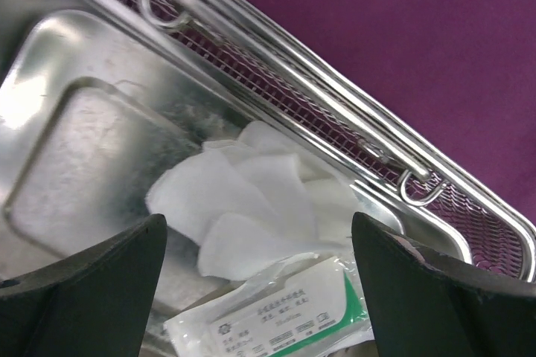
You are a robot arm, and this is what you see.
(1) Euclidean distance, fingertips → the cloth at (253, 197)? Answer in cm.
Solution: 1.1 centimetres
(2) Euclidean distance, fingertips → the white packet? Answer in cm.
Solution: 6.6 centimetres
